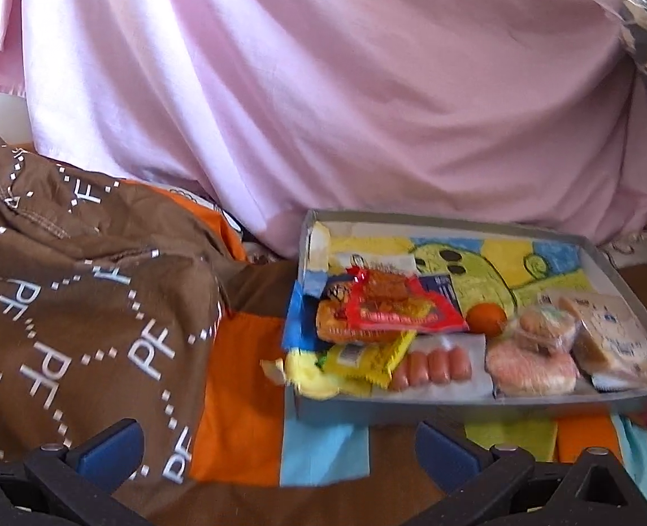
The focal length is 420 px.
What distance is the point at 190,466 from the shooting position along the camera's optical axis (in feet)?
0.78

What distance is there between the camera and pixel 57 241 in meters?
0.24

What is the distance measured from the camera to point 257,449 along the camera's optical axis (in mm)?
266

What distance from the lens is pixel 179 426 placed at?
235 mm

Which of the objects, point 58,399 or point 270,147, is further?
point 270,147

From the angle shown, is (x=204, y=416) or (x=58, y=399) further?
(x=204, y=416)

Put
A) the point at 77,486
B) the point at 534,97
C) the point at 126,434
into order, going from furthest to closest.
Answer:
the point at 534,97, the point at 126,434, the point at 77,486

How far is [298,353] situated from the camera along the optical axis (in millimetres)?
280

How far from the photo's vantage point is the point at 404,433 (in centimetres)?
26.9

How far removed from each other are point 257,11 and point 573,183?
0.42m

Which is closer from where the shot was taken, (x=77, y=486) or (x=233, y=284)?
(x=77, y=486)

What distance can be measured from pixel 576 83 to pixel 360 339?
424 millimetres

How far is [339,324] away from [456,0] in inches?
15.57

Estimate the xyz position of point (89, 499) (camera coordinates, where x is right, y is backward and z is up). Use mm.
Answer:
(-43, -61, -43)

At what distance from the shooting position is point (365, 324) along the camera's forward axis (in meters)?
0.29

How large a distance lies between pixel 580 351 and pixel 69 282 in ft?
1.26

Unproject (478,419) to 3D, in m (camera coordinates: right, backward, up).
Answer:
(0.111, -0.267, -0.105)

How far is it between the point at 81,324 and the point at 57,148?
0.822 feet

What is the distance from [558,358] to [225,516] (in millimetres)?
260

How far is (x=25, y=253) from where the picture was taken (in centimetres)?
20.3

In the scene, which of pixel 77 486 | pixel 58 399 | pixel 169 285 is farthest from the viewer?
pixel 169 285

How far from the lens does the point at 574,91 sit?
42.3cm

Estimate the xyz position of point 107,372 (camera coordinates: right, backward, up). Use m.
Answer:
(-0.124, -0.214, -0.061)
